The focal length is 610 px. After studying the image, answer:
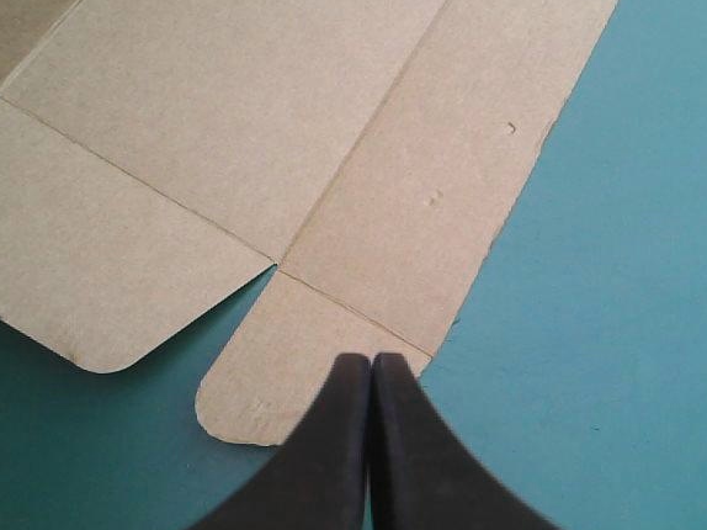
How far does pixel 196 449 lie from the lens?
0.292m

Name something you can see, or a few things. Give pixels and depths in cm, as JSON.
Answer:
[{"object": "box", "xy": [280, 154], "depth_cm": 34.4}]

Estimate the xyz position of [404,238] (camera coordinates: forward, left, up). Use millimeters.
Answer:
(330, -28, 14)

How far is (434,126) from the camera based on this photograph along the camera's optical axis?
35.6cm

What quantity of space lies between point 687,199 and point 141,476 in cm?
32.5

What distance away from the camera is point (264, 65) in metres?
0.361

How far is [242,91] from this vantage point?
35.5cm

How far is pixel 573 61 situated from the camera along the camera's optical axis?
37.7 cm

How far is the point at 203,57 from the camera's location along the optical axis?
0.359 m

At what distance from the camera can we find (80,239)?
317 mm

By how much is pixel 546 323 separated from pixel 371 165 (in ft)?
0.422

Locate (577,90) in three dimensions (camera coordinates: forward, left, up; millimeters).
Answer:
(369, -137, 107)

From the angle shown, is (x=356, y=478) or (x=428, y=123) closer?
(x=356, y=478)

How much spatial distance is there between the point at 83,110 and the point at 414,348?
225 millimetres

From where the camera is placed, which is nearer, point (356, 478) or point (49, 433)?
point (356, 478)

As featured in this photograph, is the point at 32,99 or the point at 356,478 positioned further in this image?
the point at 32,99

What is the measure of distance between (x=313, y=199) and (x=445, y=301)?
9.1 cm

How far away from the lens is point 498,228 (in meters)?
0.334
